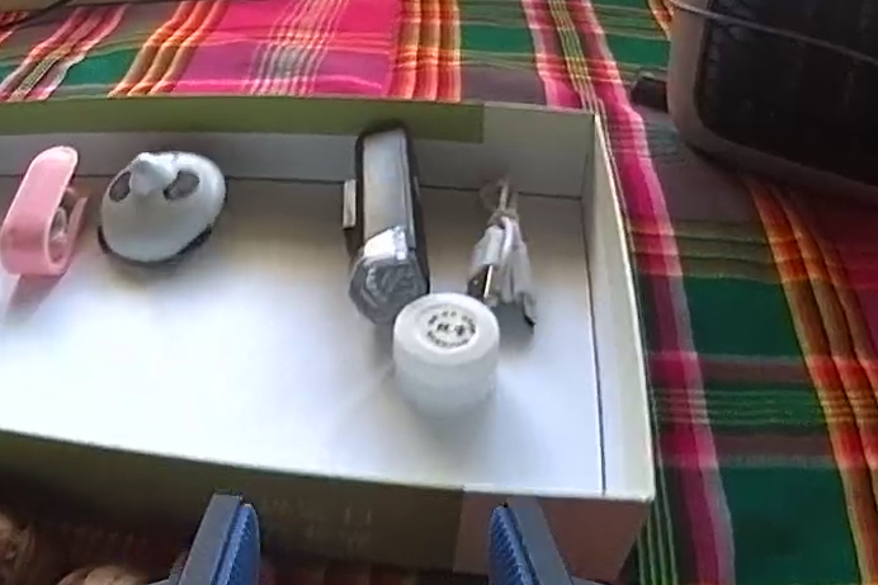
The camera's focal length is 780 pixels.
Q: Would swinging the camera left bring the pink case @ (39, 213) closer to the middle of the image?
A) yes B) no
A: A
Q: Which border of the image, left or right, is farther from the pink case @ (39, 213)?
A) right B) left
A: A
